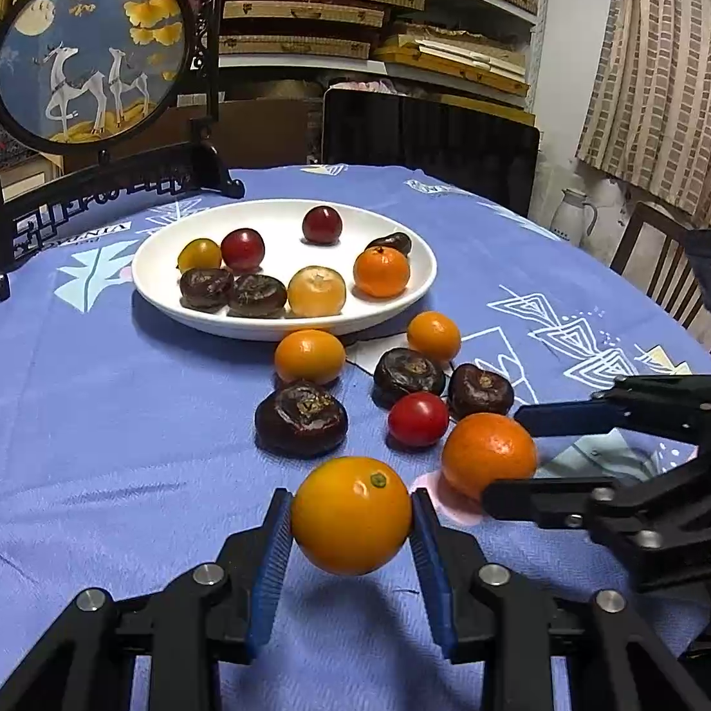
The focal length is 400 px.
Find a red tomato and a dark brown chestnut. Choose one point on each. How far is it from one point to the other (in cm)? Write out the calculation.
Red tomato: pixel (417, 422), depth ~ 19.7 cm
Dark brown chestnut: pixel (303, 422), depth ~ 19.0 cm
Offset across the image ~ 5.6 cm
Depth offset = 19.7 - 19.0 = 0.7 cm
Straight-line distance = sqrt(offset across the image**2 + depth offset**2) = sqrt(5.6**2 + 0.7**2) = 5.6 cm
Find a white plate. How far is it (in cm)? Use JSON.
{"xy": [278, 219], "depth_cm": 39.9}
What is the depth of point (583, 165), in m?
1.243
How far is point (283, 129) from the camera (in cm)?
108.1
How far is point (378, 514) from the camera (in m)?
0.104
